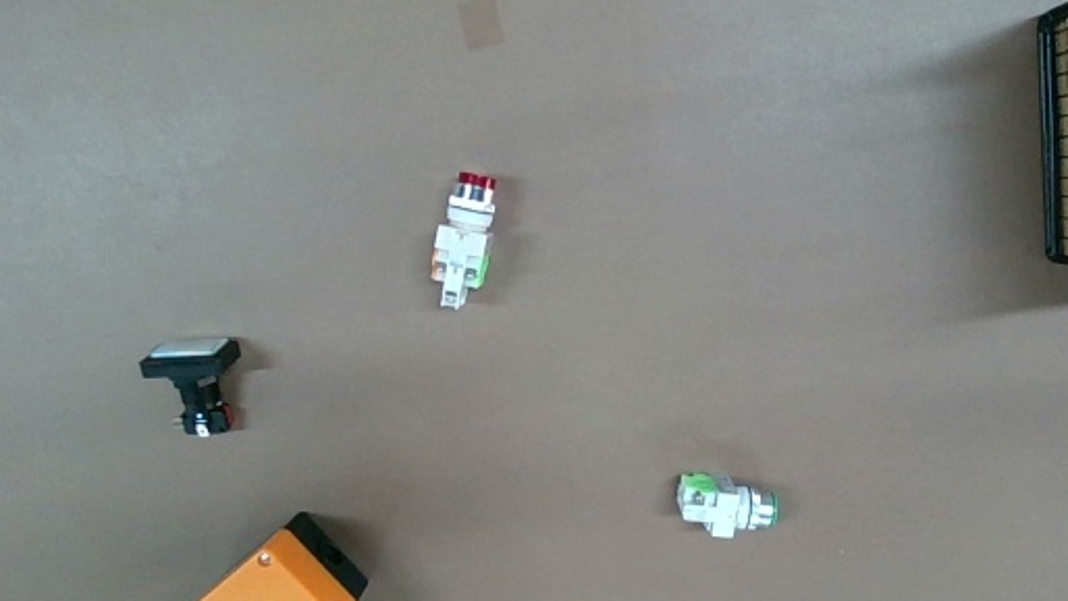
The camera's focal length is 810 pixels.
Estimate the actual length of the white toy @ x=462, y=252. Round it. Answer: The physical length of the white toy @ x=462, y=252 comes to roughly 0.08m.
